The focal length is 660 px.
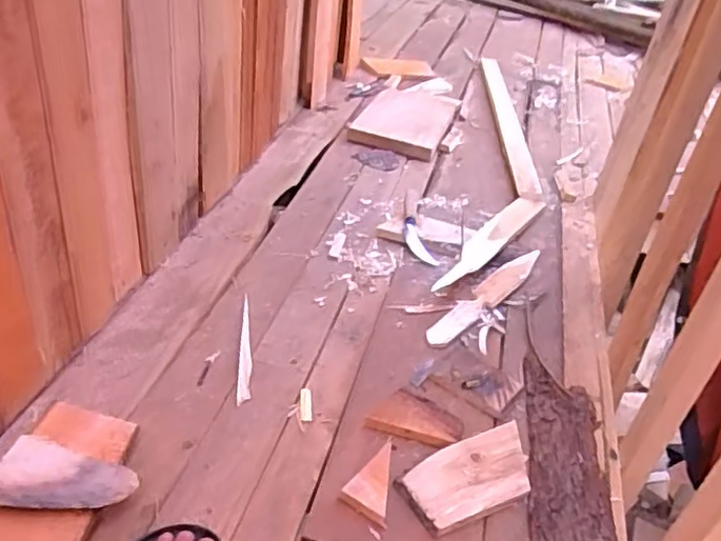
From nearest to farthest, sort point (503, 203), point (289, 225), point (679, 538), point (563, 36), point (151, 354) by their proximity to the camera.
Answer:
1. point (679, 538)
2. point (151, 354)
3. point (289, 225)
4. point (503, 203)
5. point (563, 36)

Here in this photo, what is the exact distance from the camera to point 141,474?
735 mm

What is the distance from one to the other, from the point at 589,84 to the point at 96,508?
6.149 feet

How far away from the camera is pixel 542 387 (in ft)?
2.93

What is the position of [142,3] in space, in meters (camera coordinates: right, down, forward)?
(-0.275, -0.337, 0.847)

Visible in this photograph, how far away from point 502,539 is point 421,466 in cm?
11.9

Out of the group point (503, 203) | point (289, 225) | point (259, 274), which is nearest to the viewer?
point (259, 274)

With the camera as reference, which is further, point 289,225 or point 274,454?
point 289,225

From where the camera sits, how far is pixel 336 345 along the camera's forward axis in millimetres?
948

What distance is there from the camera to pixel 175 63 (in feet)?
3.16

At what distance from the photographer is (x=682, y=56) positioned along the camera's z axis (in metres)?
1.06

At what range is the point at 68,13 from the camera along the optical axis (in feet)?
2.33

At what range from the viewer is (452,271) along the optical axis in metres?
1.07

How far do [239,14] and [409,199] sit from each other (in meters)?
0.45

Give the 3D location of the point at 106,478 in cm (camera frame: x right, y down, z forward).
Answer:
(-26.5, 21.8, 69.1)

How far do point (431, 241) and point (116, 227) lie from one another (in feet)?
1.73

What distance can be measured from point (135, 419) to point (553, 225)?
866mm

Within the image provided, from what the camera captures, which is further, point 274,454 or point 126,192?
point 126,192

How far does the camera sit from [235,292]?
1.02m

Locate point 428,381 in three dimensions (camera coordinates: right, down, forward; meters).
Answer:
(0.094, 0.152, 0.895)

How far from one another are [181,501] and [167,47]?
60.3 cm

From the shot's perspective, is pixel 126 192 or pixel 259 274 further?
pixel 259 274

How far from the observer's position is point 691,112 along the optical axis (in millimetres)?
999
